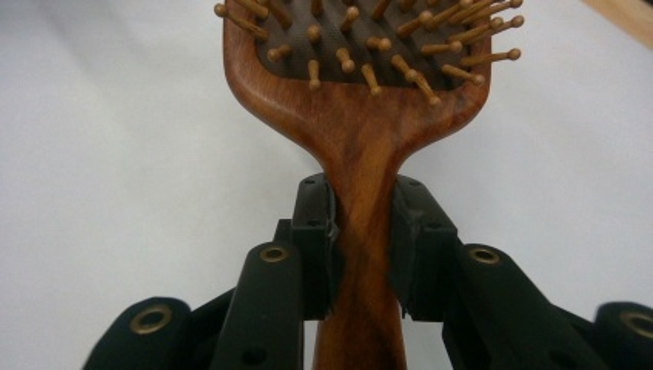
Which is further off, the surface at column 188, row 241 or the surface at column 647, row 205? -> Measured from the camera, the farther of the surface at column 188, row 241 and the surface at column 647, row 205 is the surface at column 647, row 205.
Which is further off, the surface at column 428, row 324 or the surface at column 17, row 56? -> Measured from the camera, the farther of the surface at column 428, row 324 and the surface at column 17, row 56 is the surface at column 17, row 56.
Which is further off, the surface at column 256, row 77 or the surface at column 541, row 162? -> Measured from the camera, the farther of the surface at column 256, row 77 and the surface at column 541, row 162 is the surface at column 541, row 162.
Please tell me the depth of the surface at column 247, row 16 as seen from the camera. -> Looking through the camera, the surface at column 247, row 16 is about 84 millimetres away.
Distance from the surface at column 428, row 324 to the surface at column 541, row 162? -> Taking depth into account, the surface at column 541, row 162 and the surface at column 428, row 324 are 141 millimetres apart.
